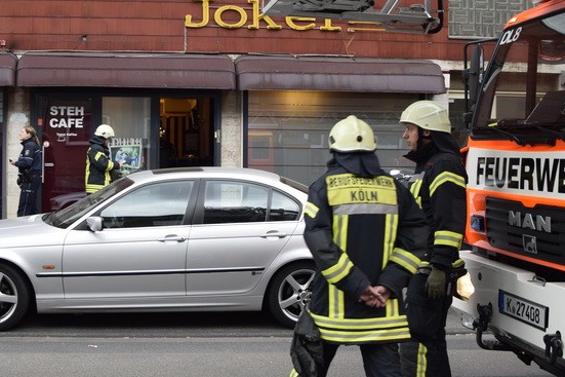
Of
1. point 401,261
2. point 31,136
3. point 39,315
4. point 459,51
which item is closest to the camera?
point 401,261

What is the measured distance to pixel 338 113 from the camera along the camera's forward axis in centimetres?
1411

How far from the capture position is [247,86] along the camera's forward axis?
13.2 meters

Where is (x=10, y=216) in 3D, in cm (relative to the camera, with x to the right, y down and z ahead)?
(-458, 47, 1321)

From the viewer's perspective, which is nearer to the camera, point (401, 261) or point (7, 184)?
point (401, 261)

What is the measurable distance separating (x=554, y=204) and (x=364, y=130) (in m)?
1.05

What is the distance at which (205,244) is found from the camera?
284 inches

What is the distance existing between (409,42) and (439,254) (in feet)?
34.1

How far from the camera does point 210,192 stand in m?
7.41

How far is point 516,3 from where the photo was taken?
582 inches

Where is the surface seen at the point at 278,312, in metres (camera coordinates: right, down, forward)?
(-0.04, 1.13, 7.46)

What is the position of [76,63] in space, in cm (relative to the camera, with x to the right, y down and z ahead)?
(-338, -206, 1291)

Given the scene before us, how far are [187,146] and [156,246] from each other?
7.12m

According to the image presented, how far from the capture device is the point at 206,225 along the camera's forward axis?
729 centimetres

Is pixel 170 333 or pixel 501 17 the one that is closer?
pixel 170 333

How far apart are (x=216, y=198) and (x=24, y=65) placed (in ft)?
22.3

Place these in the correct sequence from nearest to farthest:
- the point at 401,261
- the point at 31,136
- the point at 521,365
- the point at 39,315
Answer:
1. the point at 401,261
2. the point at 521,365
3. the point at 39,315
4. the point at 31,136

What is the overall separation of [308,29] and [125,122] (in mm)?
3529

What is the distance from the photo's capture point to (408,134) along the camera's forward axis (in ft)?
15.7

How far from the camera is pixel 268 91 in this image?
13.9 meters

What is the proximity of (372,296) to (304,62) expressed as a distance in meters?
9.98

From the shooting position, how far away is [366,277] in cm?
405

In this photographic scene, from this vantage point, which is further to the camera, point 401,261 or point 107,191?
point 107,191
